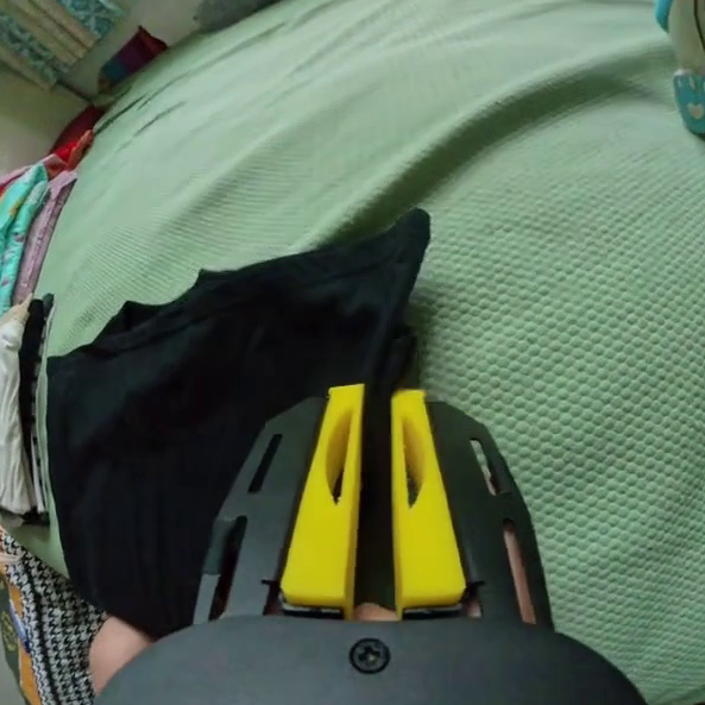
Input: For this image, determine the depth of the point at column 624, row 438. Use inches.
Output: That's 5.5 in.
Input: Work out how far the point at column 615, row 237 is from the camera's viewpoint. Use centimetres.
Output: About 16.6 cm.
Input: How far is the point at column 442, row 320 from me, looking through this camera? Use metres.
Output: It's 0.198 m away.
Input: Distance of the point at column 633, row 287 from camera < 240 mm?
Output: Yes
